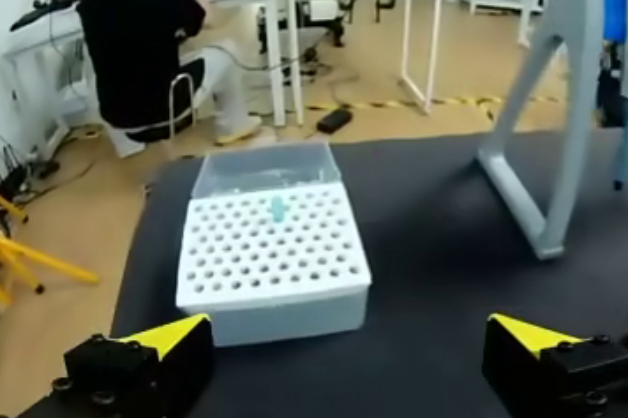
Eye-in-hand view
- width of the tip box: 13.1 cm
